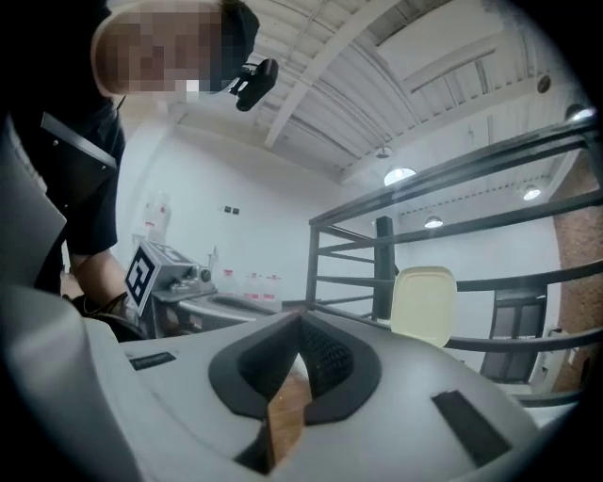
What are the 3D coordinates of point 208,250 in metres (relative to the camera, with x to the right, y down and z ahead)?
(-1.380, 0.147, 1.899)

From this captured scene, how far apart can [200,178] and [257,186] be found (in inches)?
39.14

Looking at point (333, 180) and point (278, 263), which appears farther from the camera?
point (333, 180)

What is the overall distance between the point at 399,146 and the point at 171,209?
420.1cm

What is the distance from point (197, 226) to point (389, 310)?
285.3cm

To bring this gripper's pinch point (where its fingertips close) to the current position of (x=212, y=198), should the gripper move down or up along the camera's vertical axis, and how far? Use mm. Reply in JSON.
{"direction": "up", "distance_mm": 740}

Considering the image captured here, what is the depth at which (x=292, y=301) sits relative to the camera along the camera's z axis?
2.411 m

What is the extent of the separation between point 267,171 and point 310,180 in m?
0.983

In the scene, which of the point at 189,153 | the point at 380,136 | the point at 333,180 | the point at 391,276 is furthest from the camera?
the point at 333,180

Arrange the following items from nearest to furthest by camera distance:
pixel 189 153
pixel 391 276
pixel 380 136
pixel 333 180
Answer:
1. pixel 391 276
2. pixel 189 153
3. pixel 380 136
4. pixel 333 180

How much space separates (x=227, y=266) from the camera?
78.59 inches

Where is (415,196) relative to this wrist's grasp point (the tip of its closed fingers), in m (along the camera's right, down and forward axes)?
(0.483, -0.239, 0.377)

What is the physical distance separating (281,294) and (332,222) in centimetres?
182.0

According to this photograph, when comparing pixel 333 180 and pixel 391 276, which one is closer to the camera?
pixel 391 276

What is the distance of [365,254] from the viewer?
10.906 feet

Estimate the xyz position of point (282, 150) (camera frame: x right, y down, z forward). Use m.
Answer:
(-0.418, -1.977, 2.770)

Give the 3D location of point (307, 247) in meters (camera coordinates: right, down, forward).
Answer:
(0.118, 0.118, 2.721)

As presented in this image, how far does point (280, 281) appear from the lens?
2.363 metres

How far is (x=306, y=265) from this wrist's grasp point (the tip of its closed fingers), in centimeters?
258.0

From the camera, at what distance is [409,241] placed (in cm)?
47.7

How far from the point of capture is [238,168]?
7.459ft

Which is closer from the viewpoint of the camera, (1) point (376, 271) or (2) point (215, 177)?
(1) point (376, 271)

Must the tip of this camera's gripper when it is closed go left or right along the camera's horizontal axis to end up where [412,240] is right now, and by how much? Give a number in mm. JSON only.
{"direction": "right", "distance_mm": 431}

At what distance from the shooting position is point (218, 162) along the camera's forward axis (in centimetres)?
210.2

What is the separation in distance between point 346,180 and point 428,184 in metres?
3.381

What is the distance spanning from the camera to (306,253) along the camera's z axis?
2.687m

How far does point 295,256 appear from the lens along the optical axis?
8.415 ft
